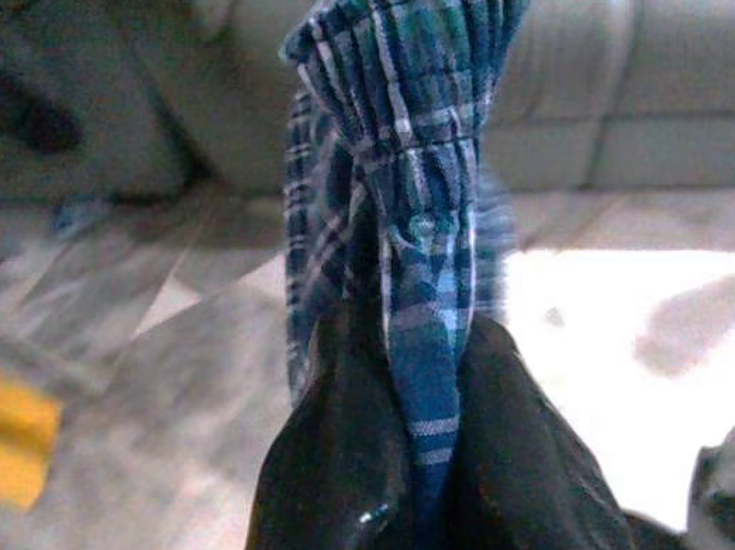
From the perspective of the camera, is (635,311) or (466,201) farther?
(635,311)

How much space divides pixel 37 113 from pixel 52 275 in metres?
0.403

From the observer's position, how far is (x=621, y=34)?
0.757 meters

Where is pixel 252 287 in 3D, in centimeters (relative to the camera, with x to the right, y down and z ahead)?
(-20.3, 2.4, 100.5)

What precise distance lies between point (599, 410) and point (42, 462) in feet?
2.618

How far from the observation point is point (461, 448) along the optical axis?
0.061m

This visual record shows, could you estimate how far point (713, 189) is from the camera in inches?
39.51

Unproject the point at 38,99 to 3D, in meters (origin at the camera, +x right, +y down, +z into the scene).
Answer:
(-0.453, -0.242, 0.788)

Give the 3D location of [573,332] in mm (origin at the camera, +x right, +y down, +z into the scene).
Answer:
(323, 92, 886)

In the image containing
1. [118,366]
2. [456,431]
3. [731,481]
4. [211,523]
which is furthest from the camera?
[118,366]

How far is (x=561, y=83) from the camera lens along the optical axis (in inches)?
31.23

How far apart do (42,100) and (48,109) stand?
0.041 ft

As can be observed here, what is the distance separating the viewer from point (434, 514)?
6.2cm

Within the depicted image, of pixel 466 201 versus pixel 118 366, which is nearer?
pixel 466 201

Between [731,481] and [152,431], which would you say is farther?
[152,431]

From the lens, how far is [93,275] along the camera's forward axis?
107.1cm

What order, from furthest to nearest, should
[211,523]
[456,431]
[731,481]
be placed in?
[211,523], [731,481], [456,431]

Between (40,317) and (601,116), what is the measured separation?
101.1 cm

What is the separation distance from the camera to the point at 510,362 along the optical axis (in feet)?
0.227

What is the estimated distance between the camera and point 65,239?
3.717 feet

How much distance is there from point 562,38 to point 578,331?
0.427 m

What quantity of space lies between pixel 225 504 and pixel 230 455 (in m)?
0.070

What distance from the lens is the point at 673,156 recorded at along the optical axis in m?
0.923
